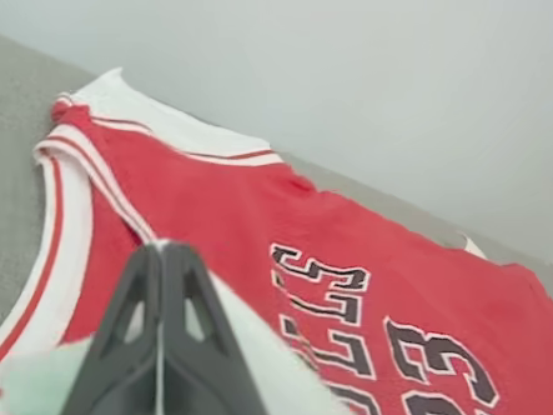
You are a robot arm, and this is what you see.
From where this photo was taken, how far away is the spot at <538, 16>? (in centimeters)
71.1

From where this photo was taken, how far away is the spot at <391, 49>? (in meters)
0.686

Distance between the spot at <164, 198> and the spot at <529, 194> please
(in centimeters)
65.1

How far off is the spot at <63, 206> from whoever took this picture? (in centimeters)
27.2

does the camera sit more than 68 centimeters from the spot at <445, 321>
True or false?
False.

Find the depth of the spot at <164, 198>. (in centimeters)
32.7

